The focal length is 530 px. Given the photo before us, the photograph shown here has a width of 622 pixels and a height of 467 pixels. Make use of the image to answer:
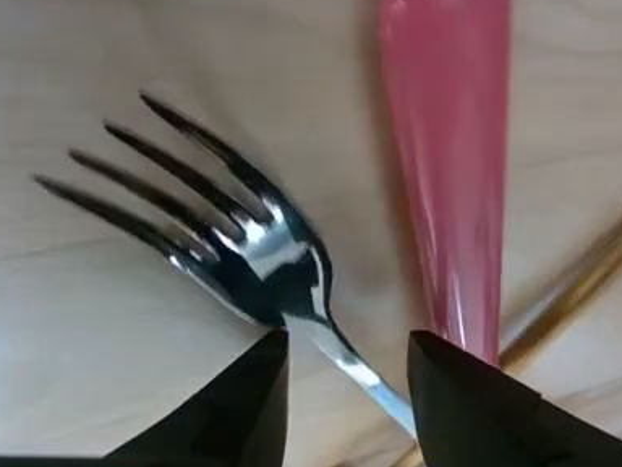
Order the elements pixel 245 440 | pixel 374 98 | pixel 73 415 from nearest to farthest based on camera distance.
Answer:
pixel 245 440
pixel 374 98
pixel 73 415

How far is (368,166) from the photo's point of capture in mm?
91

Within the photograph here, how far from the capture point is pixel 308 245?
9.6 cm

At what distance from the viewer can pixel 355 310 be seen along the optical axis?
0.375 feet

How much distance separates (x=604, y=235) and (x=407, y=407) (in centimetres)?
6.5

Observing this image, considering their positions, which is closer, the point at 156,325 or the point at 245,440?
the point at 245,440

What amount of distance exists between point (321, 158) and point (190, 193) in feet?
0.07

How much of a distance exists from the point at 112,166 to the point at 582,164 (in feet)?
0.29

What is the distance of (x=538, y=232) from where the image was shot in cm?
11.7

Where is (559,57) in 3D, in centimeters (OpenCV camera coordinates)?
(4.2, -2.9, 9.0)

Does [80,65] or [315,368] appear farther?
[315,368]

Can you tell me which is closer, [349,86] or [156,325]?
[349,86]

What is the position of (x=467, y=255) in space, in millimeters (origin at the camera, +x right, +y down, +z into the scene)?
(31, 4, 106)

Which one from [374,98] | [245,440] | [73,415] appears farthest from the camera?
[73,415]

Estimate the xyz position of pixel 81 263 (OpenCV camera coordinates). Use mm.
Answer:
(-39, 5, 87)

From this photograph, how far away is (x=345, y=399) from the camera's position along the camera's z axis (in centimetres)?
13.4

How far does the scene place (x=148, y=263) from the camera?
0.09 m

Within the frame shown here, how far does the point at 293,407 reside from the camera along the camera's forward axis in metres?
0.13

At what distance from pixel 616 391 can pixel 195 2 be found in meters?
0.19

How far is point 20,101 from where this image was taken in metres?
0.07

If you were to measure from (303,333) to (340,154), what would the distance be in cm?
4.1

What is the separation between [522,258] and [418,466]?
3.32 inches

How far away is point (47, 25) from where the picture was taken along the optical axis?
0.212ft
